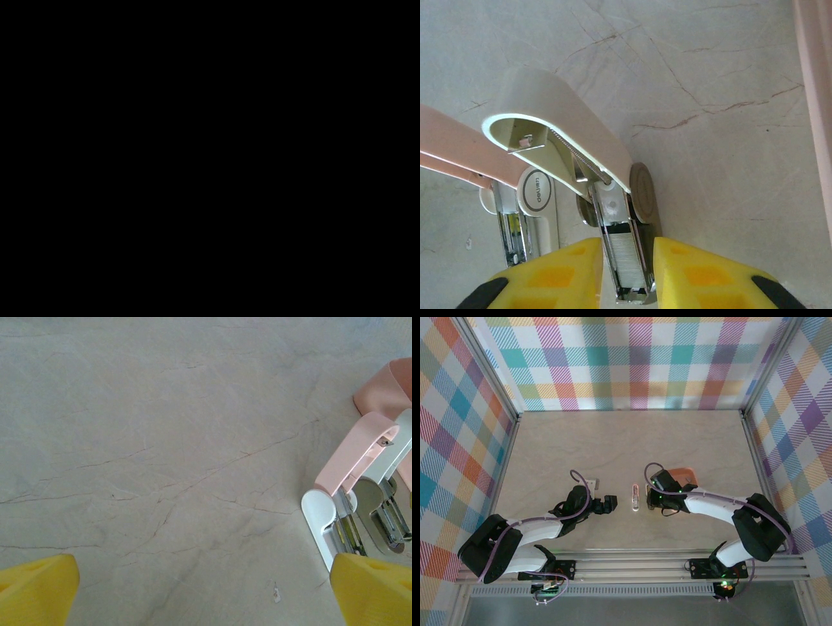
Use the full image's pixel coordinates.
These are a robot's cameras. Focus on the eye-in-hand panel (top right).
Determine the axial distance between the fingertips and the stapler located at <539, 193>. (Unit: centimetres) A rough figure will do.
Moving straight along its axis, the tool tip reaches the level of the stapler located at <539, 193> after 4 centimetres.
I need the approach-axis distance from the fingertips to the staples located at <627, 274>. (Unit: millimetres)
Depth-wise, along the approach, the staples located at <627, 274> lies in front of the fingers by 8 millimetres.
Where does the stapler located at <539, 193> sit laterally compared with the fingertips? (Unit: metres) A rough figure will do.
The lateral shift required before the jaws line up with the stapler located at <539, 193> is 0.04 metres to the left.
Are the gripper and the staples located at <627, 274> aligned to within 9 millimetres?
No.
